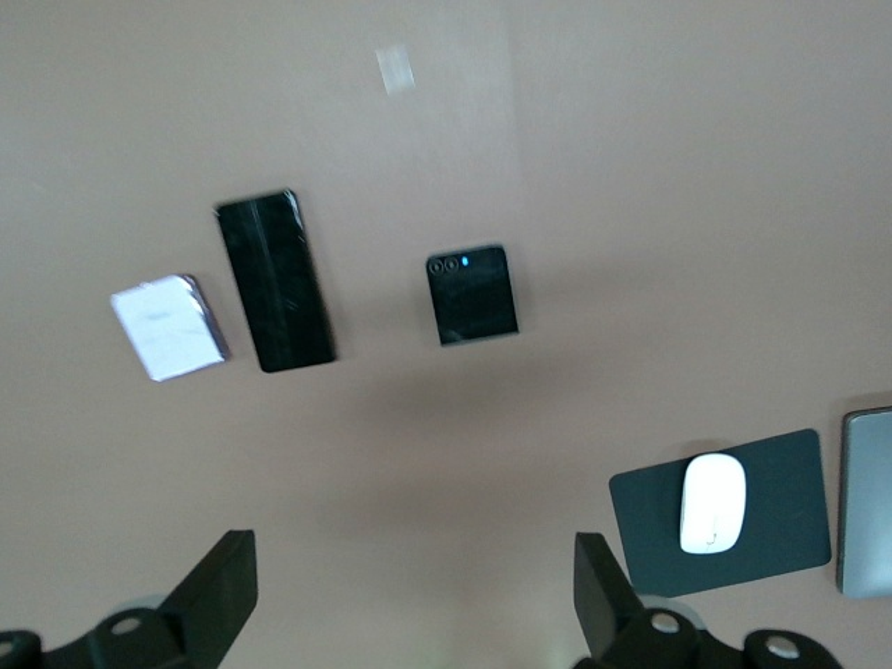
**Question:** To push the small black phone @ column 265, row 233 away from the white mouse @ column 714, row 498, should I put my hand on the right or left side of the small black phone @ column 265, row 233, as seen from the camera?
**Answer:** right

**Question:** Is it untrue that the white mouse @ column 714, row 498 is not left of the small black phone @ column 265, row 233?
**Answer:** no

